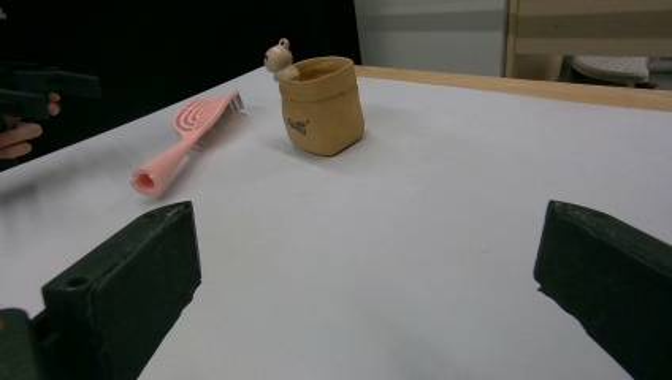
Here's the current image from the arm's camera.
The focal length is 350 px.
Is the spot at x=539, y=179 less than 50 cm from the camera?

yep

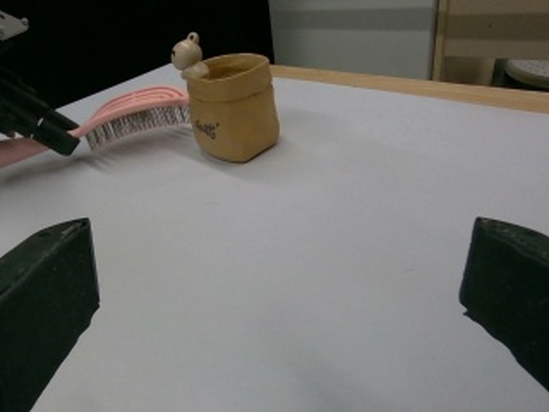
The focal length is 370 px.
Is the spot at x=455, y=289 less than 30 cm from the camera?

yep

